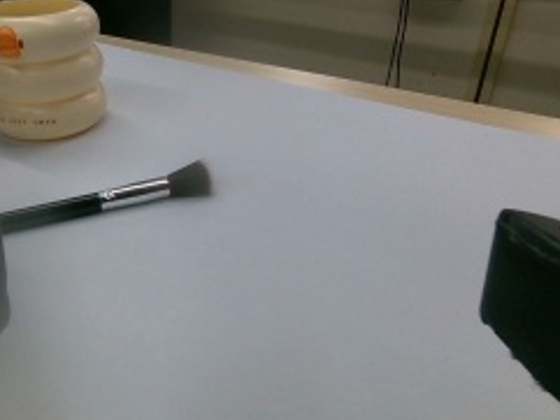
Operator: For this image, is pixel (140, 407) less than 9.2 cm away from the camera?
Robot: no
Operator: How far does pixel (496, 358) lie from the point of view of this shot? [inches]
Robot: Close to 9.3 in.
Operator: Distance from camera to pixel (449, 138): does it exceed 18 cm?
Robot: yes
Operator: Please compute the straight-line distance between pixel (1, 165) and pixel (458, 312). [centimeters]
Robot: Approximately 31.9 cm.
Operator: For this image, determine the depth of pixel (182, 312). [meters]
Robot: 0.244 m.
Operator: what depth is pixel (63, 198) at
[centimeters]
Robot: Maybe 32.0 cm.
